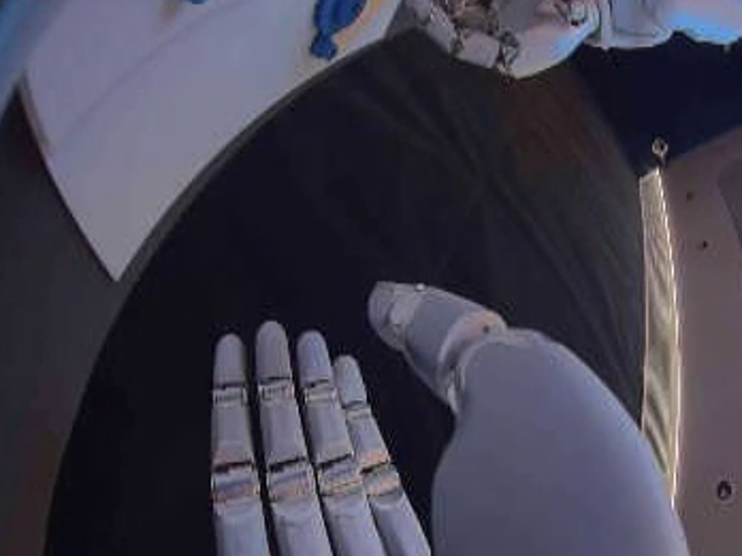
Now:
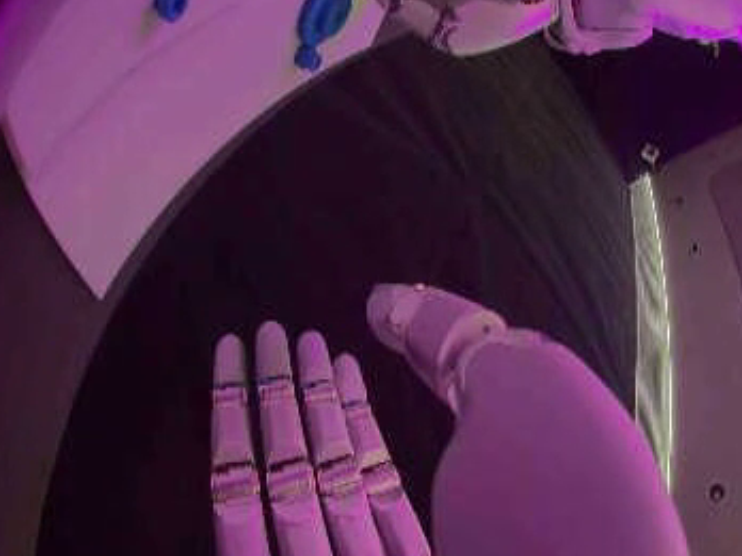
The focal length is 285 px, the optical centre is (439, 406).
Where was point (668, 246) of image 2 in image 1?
[677, 242]
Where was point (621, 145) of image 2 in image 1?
[632, 140]
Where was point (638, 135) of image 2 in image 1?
[649, 129]
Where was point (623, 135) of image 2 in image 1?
[634, 129]
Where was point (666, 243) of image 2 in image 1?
[675, 240]
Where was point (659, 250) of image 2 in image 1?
[669, 246]
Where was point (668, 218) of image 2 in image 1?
[677, 214]
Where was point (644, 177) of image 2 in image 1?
[654, 172]
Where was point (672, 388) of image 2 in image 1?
[681, 387]
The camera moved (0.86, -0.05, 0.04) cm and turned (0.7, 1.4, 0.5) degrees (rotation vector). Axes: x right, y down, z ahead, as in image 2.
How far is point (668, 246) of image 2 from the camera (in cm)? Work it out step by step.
Match in image 1: (677, 242)
Lens distortion: too large to triangulate
Depth: about 153.9 cm
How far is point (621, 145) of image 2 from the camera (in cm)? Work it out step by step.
Match in image 1: (632, 140)
Lens distortion: too large to triangulate
Depth: about 162.0 cm
